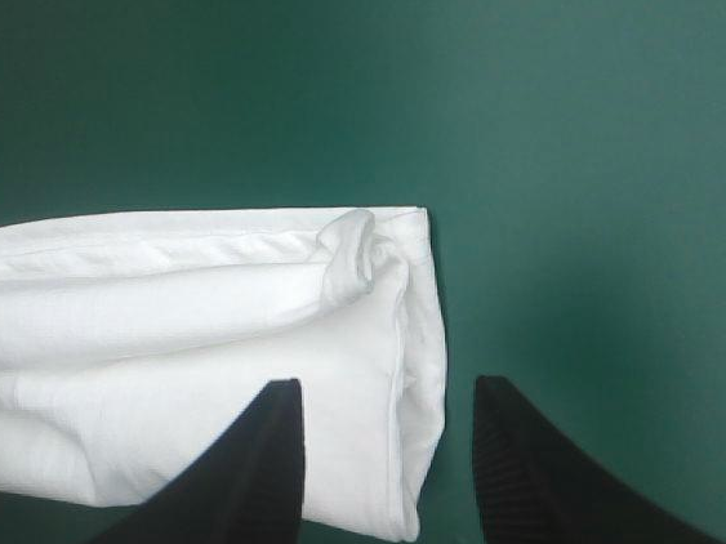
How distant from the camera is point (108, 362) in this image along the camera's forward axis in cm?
31.3

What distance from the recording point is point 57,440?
0.329 m

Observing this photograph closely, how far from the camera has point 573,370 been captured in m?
0.258

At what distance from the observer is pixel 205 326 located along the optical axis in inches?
11.69

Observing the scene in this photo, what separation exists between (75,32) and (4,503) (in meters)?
0.258

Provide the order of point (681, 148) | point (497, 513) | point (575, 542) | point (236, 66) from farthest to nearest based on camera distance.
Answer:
point (236, 66)
point (681, 148)
point (497, 513)
point (575, 542)

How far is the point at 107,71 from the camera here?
0.342 metres

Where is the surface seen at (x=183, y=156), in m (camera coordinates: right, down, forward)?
(-0.090, -0.058, 0.322)

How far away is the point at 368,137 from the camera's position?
0.291 m

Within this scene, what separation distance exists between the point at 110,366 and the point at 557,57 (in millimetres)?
245

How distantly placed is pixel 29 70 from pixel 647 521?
0.388 metres

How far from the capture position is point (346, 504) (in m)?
0.253

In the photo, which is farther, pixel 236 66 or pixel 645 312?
pixel 236 66

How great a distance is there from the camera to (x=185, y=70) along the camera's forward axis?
0.325 meters

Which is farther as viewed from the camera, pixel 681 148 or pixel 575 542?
pixel 681 148

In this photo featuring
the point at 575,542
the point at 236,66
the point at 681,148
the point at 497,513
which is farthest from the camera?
the point at 236,66

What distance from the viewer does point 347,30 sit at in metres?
0.296

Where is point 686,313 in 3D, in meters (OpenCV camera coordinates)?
(0.124, 0.016, 0.244)

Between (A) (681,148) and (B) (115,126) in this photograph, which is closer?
(A) (681,148)

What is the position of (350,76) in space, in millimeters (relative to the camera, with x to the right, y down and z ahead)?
(-6, -91, 295)

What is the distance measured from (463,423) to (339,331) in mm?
67

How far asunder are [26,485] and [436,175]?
262 mm

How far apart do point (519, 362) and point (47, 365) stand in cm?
22.3
